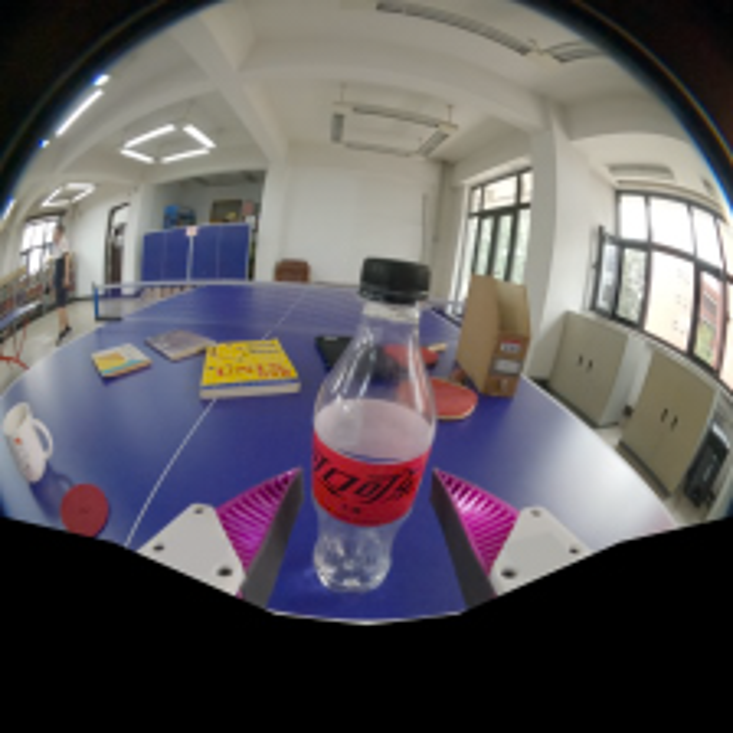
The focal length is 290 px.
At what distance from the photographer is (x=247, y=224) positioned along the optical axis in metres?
5.07

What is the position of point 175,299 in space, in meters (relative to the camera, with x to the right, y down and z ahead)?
(-1.053, -0.364, 1.281)

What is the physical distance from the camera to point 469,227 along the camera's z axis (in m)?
5.09

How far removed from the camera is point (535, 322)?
267.5cm

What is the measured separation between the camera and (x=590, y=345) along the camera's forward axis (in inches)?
83.39

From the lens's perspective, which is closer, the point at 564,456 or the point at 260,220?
the point at 564,456

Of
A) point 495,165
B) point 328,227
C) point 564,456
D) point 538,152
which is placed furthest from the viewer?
point 328,227

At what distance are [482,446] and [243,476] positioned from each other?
0.35 m

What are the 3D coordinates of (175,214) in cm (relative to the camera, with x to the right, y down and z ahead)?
(-551.1, -434.6, 589.9)

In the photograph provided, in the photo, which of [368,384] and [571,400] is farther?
[571,400]

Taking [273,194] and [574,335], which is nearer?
[574,335]

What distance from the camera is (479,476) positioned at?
1.133 feet

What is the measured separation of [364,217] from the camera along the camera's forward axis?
564.5 cm

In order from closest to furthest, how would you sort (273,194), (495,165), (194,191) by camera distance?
(495,165) < (273,194) < (194,191)

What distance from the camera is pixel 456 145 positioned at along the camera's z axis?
4155 mm

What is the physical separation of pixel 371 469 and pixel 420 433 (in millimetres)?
27

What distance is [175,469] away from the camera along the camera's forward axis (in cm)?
27.4

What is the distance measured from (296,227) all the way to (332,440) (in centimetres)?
638.2

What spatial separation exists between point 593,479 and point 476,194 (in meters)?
6.08

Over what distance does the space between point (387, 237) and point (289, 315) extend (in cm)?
548.5

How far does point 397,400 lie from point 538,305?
10.311ft

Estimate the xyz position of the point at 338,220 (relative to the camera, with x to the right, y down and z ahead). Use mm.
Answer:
(-608, -3120, 5605)

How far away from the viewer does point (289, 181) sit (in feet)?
16.76
